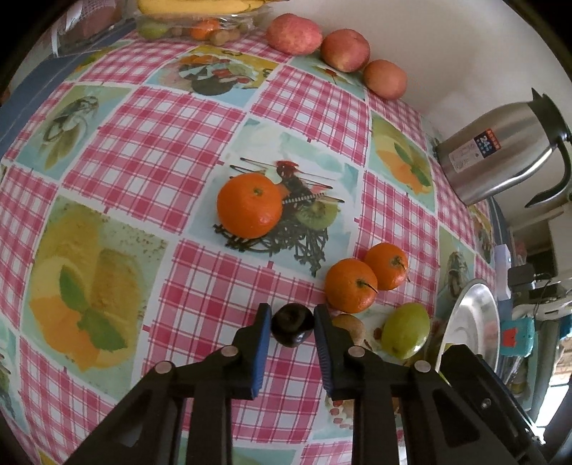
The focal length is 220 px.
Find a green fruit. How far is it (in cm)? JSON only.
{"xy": [405, 331], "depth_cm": 13.7}
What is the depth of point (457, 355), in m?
0.148
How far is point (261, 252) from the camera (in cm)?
14.5
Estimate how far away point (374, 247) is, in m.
0.158
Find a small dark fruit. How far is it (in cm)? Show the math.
Position in the image: (293, 327)
Endpoints: (276, 340), (308, 308)
Size in pixels = sqrt((308 - 276)^2 + (340 - 308)^2) = 45 px
Real size: about 2.6 cm
Distance = focal length * real size / size in pixels = 220 * 2.6 / 45 = 12.7 cm
